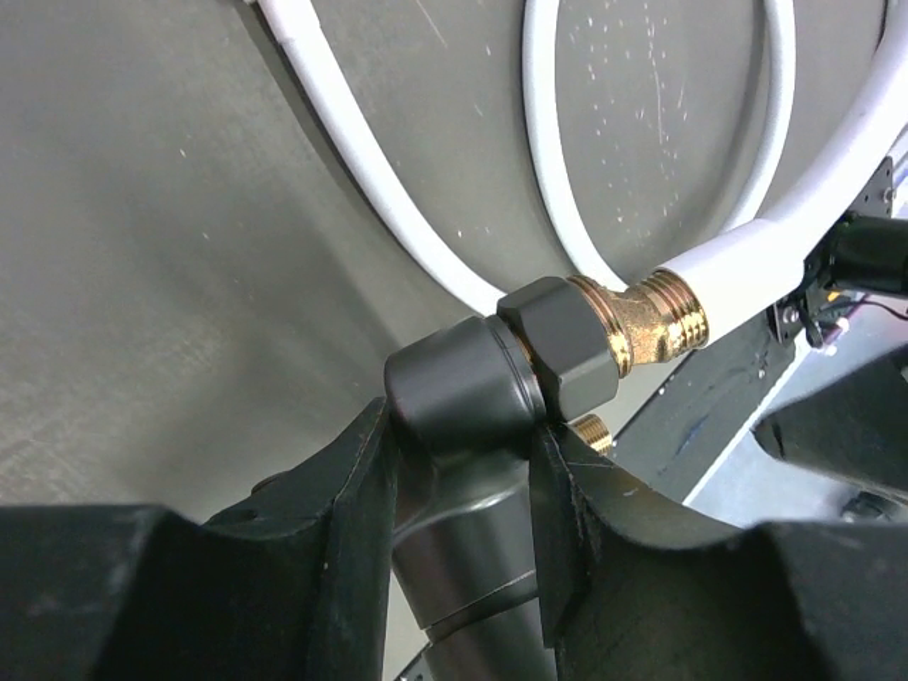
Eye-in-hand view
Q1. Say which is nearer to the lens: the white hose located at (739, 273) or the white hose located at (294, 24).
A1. Looks like the white hose located at (739, 273).

